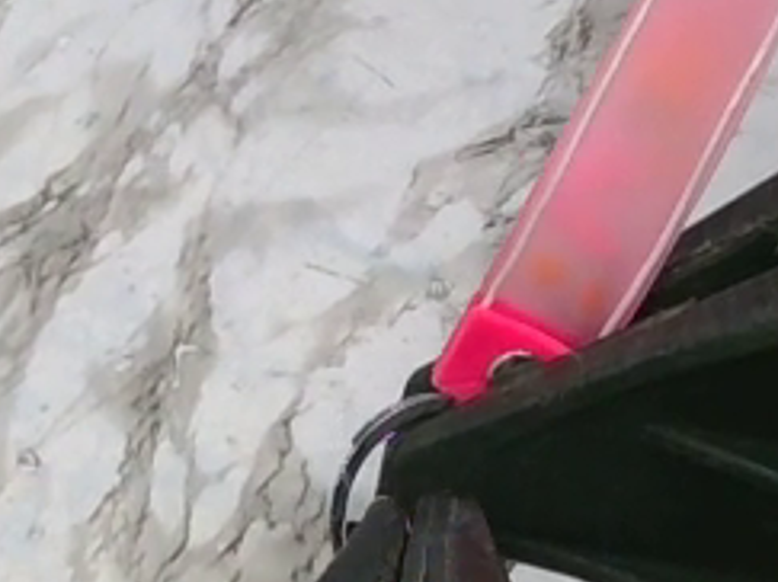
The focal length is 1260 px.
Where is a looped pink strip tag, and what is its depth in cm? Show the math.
Position in the image: (664, 107)
Edges: (590, 85), (717, 153)
Span in pixels = sqrt((717 - 590)**2 + (153 - 85)**2) = 144 px
Real span ~ 1.7 cm
Depth = focal length * real span / span in pixels = 1260 * 1.7 / 144 = 14.9 cm
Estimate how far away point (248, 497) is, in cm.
37.3
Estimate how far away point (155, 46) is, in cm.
45.9
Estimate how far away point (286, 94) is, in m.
0.442
